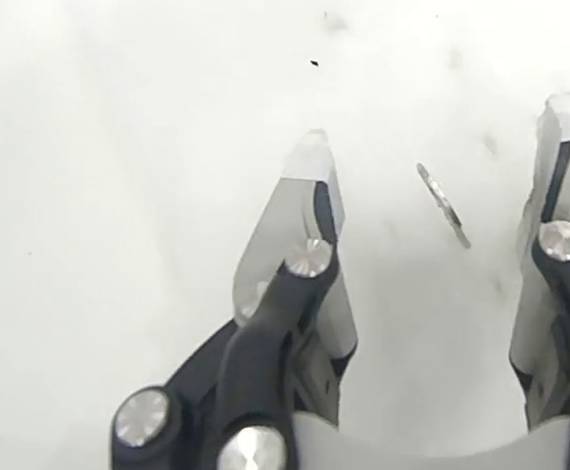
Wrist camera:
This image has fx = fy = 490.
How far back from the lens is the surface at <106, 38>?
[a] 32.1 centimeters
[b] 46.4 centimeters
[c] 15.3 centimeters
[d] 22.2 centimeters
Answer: b
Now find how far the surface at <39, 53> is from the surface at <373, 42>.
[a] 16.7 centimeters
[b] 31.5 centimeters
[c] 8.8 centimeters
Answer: b
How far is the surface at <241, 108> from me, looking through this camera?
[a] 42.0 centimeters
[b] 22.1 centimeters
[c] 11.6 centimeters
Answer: a
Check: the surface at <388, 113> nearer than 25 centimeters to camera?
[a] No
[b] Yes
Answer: a
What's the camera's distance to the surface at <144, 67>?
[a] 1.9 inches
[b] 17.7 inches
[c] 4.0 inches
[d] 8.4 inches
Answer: b
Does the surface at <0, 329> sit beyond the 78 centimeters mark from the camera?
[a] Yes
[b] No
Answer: b
